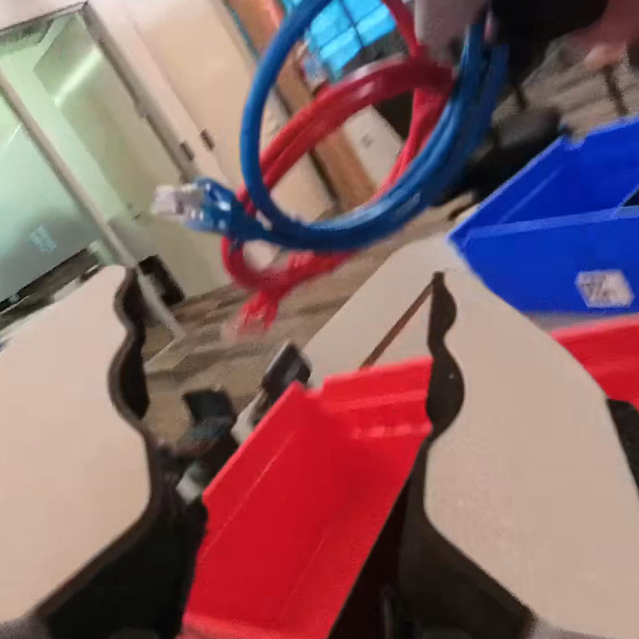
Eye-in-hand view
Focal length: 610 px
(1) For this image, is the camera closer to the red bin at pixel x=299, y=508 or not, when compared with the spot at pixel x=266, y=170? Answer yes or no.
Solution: no
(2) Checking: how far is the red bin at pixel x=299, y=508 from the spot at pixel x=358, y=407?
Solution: 3.5 in
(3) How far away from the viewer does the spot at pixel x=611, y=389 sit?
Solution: 14.0 in
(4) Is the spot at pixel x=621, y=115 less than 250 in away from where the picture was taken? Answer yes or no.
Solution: yes
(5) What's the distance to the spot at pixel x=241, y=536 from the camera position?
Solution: 16.6 in
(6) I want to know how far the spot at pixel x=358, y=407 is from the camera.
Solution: 18.4 in
